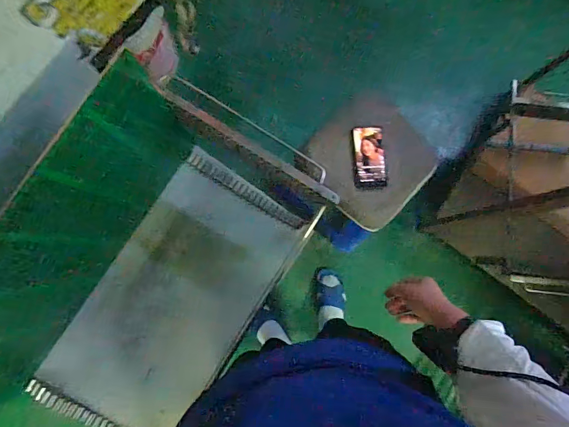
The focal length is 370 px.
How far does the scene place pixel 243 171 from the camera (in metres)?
0.86

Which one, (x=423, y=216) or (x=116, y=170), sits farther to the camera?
(x=423, y=216)

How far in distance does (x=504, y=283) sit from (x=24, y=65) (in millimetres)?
1254

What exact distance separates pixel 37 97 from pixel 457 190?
4.031 feet

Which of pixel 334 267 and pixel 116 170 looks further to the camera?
pixel 334 267

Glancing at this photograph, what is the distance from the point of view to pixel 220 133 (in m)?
0.84

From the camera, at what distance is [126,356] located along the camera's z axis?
844mm

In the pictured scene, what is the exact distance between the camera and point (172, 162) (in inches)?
33.44

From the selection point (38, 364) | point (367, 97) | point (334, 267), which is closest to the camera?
point (38, 364)

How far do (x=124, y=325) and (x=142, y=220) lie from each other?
237 mm

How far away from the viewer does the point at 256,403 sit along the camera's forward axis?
38.5 cm

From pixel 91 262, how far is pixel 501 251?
3.770 feet

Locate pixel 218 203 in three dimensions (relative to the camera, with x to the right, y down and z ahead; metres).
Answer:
(-0.153, -0.025, 0.877)

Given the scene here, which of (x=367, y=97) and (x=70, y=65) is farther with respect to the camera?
(x=367, y=97)

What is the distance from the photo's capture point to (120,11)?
560 millimetres

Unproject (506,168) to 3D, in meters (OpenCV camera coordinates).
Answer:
(0.740, -0.150, 1.171)

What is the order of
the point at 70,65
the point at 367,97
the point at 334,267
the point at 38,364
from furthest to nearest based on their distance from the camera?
the point at 334,267
the point at 367,97
the point at 38,364
the point at 70,65

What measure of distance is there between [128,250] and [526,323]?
1116 millimetres

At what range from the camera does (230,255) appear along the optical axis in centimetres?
88.7

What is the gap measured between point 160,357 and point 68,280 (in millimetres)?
258

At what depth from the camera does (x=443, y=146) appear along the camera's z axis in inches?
55.34

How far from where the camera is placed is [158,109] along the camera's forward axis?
80.9 cm

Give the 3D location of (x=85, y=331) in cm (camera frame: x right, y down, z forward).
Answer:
(-42.6, 25.5, 82.8)
